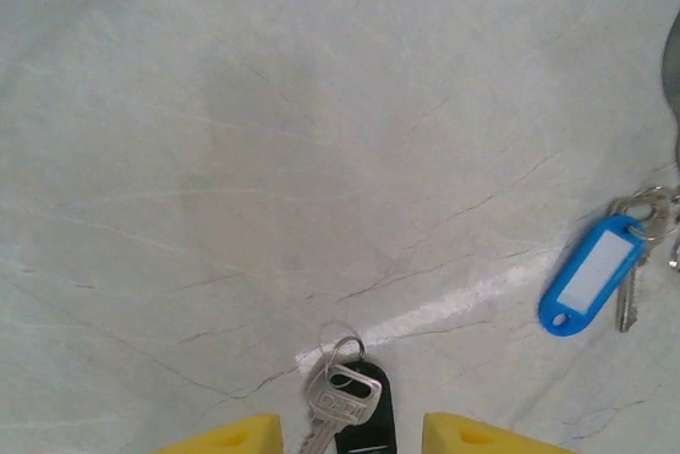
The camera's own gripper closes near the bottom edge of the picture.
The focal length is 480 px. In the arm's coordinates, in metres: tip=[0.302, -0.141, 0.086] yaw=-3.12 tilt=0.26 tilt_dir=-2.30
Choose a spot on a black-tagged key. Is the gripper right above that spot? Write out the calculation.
Black-tagged key: at (352, 408)
Where the gripper would land: (313, 308)
Gap right in the image ≈ 0.012 m
Gap up in the image ≈ -0.037 m
Image right, in the arm's axes = (cos(yaw), sin(yaw)) = (cos(-3.12), sin(-3.12)) = (-1.000, -0.022)
Image up, in the arm's axes = (-sin(yaw), cos(yaw)) = (0.022, -1.000)
Move = gap right × image right + gap up × image up = 0.012 × (-1.000, -0.022) + (-0.037) × (0.022, -1.000) = (-0.013, 0.037) m
New position = tip + move = (0.302, -0.141) + (-0.013, 0.037) = (0.289, -0.104) m
Distance to move = √((-0.013)² + 0.037²) = 0.039 m
Lined up (within 0.02 m)? 0.039 ≥ 0.02, so no
